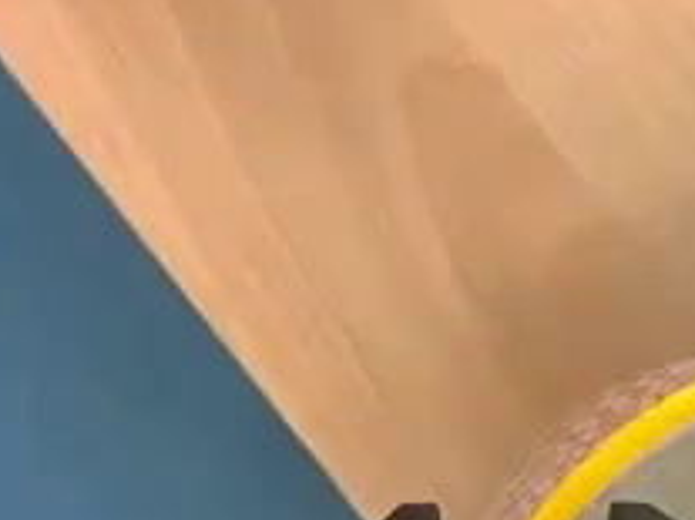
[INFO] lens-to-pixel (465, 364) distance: 21 cm
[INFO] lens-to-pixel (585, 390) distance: 21 cm
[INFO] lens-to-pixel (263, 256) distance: 22 cm
